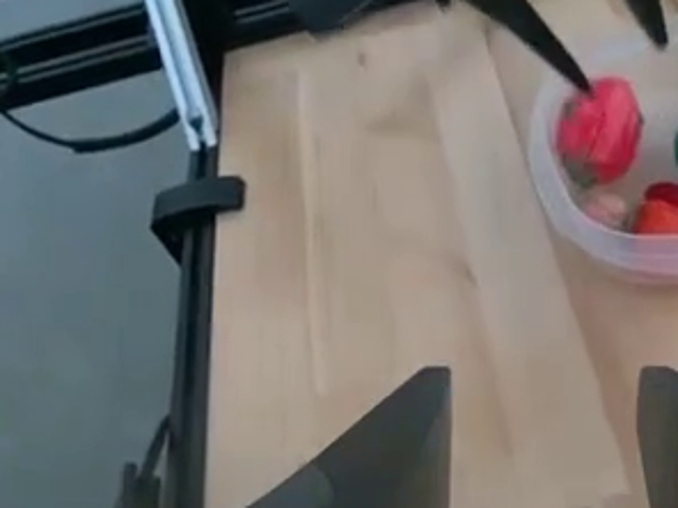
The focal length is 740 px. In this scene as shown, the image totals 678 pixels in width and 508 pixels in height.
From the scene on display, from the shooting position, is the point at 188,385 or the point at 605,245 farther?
the point at 188,385

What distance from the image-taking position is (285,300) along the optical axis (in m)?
0.431

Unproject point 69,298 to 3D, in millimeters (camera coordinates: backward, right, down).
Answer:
(-1775, -579, 99)

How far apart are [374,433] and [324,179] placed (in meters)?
0.406

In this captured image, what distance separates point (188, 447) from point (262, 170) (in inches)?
7.60

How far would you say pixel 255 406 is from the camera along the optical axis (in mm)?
393

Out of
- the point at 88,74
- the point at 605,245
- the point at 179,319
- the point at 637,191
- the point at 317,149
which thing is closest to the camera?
the point at 605,245

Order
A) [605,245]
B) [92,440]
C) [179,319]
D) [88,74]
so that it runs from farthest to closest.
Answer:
[92,440], [88,74], [179,319], [605,245]

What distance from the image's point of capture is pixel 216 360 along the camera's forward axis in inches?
16.51

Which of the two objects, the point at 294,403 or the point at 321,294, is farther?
the point at 321,294

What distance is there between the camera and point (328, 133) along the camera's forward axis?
0.510 meters

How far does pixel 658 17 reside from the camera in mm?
275

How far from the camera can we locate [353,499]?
67 mm

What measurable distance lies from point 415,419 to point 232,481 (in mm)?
304

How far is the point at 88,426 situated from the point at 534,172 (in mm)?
1312

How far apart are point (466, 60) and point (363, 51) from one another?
82 mm

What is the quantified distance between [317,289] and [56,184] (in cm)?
178.7

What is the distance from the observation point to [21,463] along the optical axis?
60.14 inches

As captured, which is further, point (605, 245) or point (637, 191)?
point (637, 191)

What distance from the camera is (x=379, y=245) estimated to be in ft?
1.422

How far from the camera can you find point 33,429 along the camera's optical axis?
5.171 ft

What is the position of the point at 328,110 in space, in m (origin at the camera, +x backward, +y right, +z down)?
(-0.524, -0.005, -0.099)

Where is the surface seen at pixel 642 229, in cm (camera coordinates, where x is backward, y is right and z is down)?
(-35.5, 15.3, -1.2)
